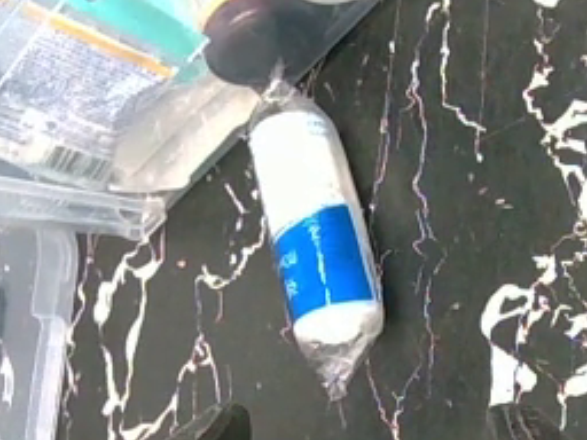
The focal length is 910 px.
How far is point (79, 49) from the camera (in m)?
0.294
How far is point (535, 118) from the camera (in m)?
0.297
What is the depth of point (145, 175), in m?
0.376
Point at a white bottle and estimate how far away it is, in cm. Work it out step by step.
Location: (308, 193)
Endpoints: (286, 103), (352, 372)
Size in the image = sqrt((352 - 286)^2 + (372 - 103)^2) = 277 px
Real size ≈ 10.0 cm
Distance = focal length * real size / size in the image = 910 * 10.0 / 277 = 32.9 cm
